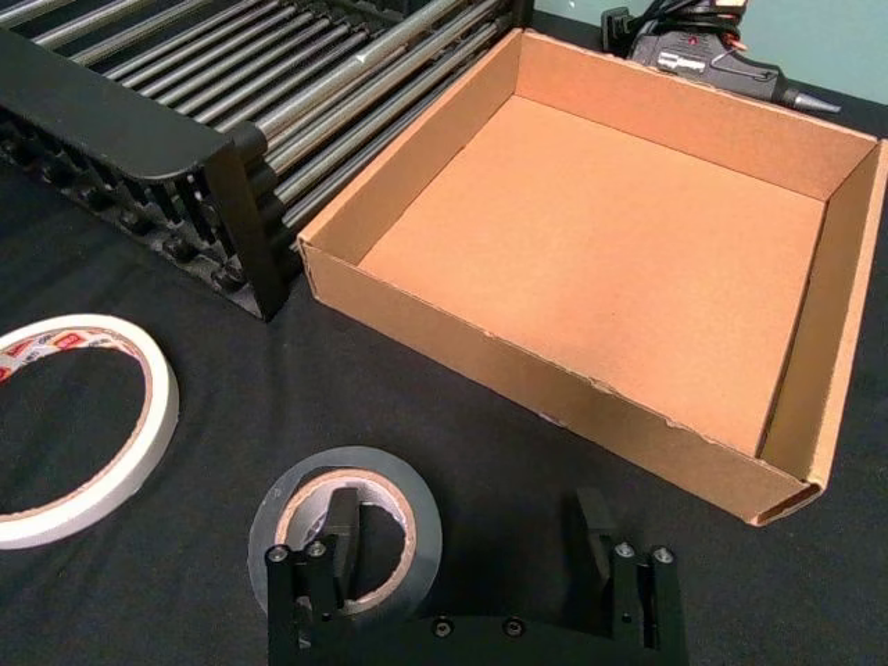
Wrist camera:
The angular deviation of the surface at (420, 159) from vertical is 0 degrees.
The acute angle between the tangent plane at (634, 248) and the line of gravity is 90 degrees.
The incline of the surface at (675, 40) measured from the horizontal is 47 degrees.
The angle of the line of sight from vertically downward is 36 degrees.
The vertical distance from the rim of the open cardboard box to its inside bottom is 4 cm.
